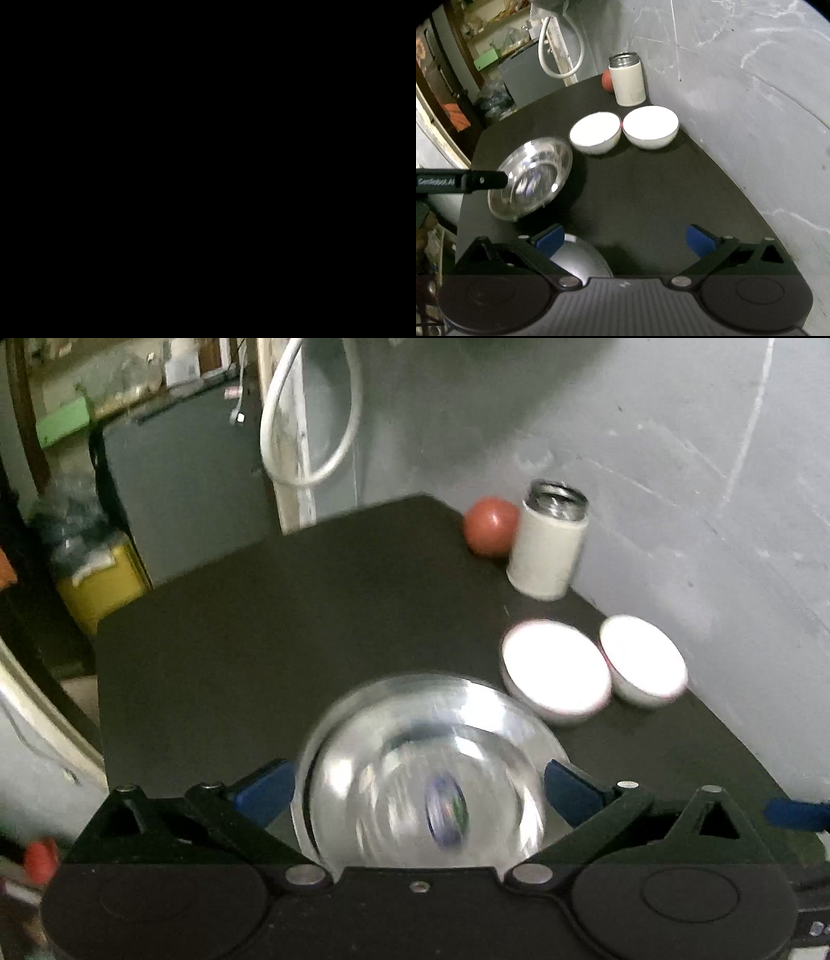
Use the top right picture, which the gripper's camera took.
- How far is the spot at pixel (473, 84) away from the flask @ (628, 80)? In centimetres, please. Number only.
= 204.5
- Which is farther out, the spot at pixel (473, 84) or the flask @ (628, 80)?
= spot at pixel (473, 84)
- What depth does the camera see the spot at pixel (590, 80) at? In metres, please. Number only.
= 0.542
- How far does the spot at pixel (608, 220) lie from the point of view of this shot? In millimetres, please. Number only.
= 236
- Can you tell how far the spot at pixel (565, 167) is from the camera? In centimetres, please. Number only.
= 26.3
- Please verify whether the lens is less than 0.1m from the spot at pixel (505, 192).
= No
